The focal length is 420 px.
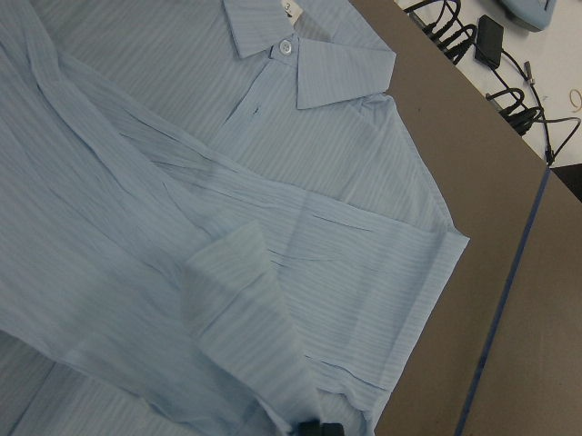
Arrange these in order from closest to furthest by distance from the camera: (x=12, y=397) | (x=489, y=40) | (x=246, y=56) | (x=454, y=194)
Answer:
1. (x=12, y=397)
2. (x=246, y=56)
3. (x=454, y=194)
4. (x=489, y=40)

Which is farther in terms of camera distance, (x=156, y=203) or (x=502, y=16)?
(x=502, y=16)

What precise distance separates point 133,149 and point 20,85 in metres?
0.077

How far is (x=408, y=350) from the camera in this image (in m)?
0.401

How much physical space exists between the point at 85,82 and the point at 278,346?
224mm

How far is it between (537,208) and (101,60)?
512 millimetres

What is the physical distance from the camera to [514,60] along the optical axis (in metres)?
0.693

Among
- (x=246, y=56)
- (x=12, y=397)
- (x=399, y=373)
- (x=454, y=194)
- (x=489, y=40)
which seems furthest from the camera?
(x=489, y=40)

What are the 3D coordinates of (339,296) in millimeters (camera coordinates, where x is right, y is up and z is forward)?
(43, -68, 378)

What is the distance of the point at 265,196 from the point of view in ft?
1.148

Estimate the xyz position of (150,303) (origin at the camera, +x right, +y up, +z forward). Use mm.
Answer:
(-88, -52, 266)

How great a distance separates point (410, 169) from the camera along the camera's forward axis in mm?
431

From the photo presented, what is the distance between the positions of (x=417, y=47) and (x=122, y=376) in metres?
0.412

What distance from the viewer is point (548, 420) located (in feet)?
1.700

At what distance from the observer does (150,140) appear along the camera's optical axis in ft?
1.009

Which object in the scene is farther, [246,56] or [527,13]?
[527,13]

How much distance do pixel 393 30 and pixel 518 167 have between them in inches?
9.23

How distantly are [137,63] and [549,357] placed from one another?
0.564 m

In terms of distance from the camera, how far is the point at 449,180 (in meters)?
0.458

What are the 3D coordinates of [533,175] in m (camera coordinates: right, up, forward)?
(0.305, 0.056, 0.532)

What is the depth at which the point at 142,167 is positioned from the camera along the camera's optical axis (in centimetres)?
29.0

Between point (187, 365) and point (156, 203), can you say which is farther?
point (156, 203)

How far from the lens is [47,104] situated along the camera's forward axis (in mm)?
275
